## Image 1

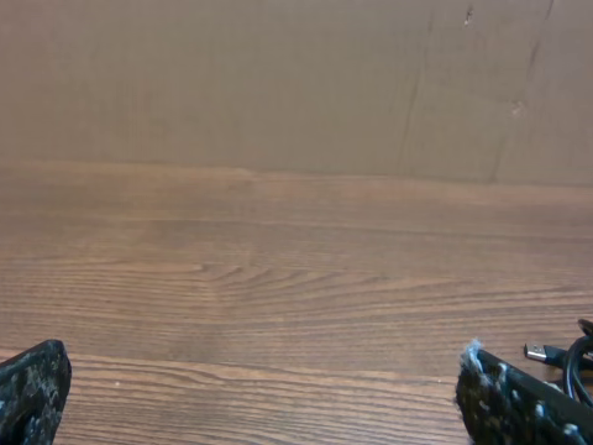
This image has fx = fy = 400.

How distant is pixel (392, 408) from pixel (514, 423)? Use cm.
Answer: 22.0
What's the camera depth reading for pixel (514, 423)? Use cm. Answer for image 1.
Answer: 7.8
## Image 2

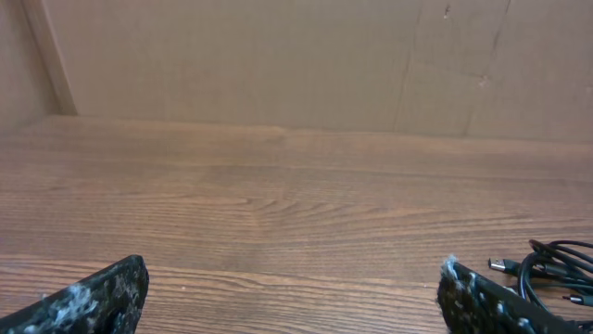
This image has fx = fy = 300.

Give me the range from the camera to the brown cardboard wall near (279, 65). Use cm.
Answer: 56.4
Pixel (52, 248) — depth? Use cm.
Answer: 31.7
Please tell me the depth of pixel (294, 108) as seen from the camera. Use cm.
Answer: 60.3
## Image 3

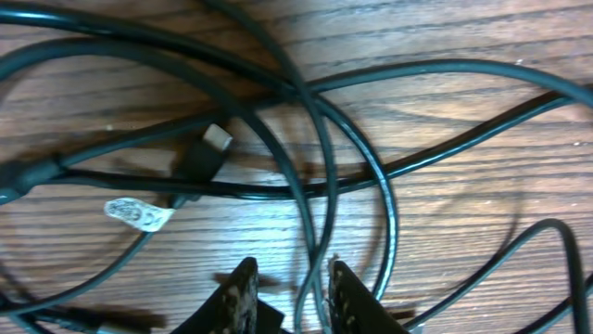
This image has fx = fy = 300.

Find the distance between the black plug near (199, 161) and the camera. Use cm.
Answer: 9.9
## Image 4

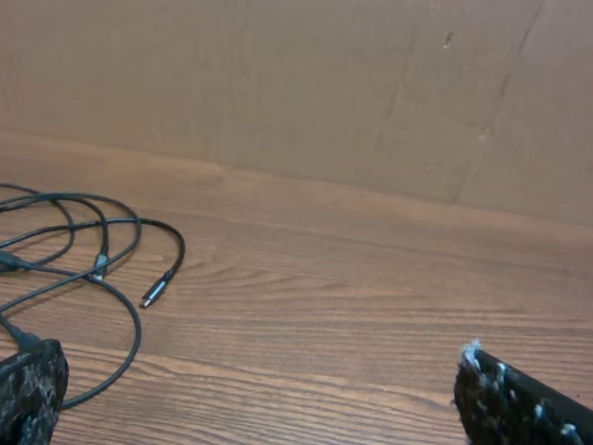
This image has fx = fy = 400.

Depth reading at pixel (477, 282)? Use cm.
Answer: 46.5
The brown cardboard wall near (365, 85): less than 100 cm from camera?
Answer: Yes.
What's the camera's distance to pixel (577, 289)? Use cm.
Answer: 49.6
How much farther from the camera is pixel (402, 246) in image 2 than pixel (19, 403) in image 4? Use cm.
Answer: 26.5
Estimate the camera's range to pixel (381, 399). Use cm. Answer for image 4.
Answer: 29.8
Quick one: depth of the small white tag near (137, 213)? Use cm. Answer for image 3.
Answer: 9.8
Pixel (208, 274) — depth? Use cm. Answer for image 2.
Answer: 29.7
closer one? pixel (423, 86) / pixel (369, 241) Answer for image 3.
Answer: pixel (423, 86)
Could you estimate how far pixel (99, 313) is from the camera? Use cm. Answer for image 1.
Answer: 33.1
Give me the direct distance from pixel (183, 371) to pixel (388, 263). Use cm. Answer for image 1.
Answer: 23.4
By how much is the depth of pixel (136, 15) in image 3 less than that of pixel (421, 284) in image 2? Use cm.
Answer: 21.1
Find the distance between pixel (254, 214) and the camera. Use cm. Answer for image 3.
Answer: 11.6
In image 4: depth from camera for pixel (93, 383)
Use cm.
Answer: 25.6
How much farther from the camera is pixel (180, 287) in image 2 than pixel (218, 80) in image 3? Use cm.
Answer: 18.9
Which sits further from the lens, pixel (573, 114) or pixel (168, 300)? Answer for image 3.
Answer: pixel (168, 300)
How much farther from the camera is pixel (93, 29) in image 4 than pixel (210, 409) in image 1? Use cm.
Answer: 25.6
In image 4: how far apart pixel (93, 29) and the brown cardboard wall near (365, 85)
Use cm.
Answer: 38.2
